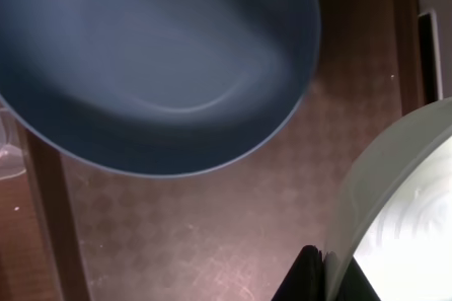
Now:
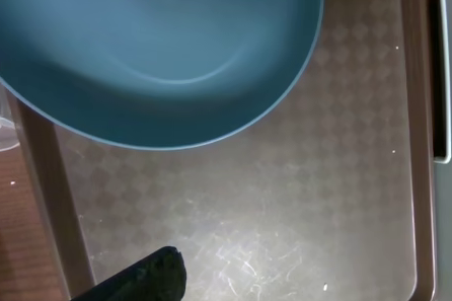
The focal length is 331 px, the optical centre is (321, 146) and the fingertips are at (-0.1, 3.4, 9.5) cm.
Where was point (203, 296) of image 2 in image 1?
out of view
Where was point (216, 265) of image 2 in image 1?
[214, 290]
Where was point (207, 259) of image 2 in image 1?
[205, 285]
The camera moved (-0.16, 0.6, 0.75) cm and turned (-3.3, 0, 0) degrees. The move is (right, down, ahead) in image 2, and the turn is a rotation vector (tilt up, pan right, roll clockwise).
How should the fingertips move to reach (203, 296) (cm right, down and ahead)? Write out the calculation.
Same point in image 1: out of view, so can't triangulate
Depth ≈ 27.4 cm
Right of the camera ≈ -9.9 cm
Down from the camera ≈ 12.6 cm
From the fingertips = (right, down, depth) - fingertips = (-9.9, 12.6, 27.4) - (-0.1, 3.4, 9.5) = (-9.8, 9.2, 17.9) cm
Between the fingers? no
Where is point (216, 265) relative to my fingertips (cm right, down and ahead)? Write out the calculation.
Same point in image 1: (214, 290)
Lens distortion: small
With the camera's turn undone = (214, 290) rotated by (3.3, 0, 0) degrees = (216, 268)
Shift in y = 268 - 265 = 3 px, too small to triangulate
Depth ≈ 27.2 cm
Right of the camera = (x - centre x) · depth / focal length = (216 - 321) · 27.2 / 331 = -8.6 cm
Down from the camera = (y - centre y) · depth / focal length = (265 - 146) · 27.2 / 331 = 9.8 cm
From the fingertips = (right, down, depth) - fingertips = (-8.6, 9.8, 27.2) - (-0.1, 3.4, 9.5) = (-8.5, 6.4, 17.7) cm
Between the fingers? no
